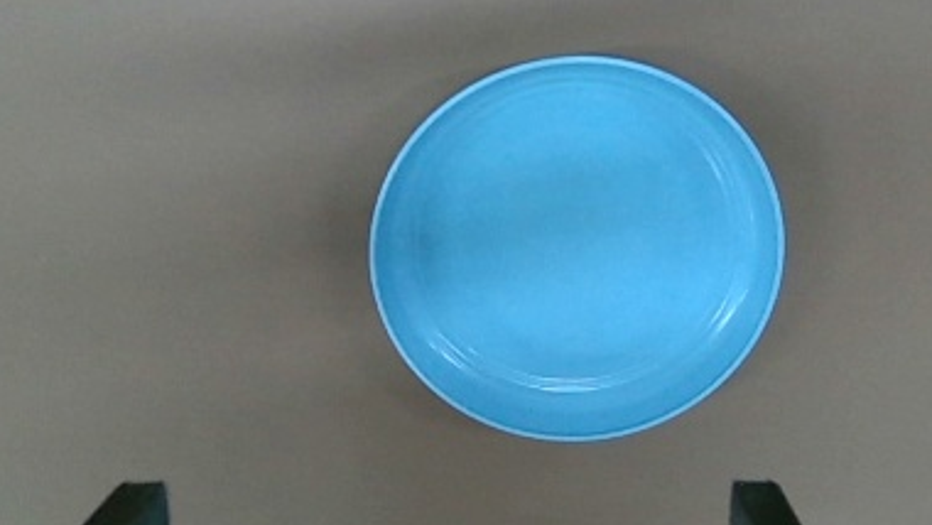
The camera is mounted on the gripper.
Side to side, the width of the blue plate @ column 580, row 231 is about 19.7 centimetres.
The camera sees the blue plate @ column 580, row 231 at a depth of 47.1 centimetres.
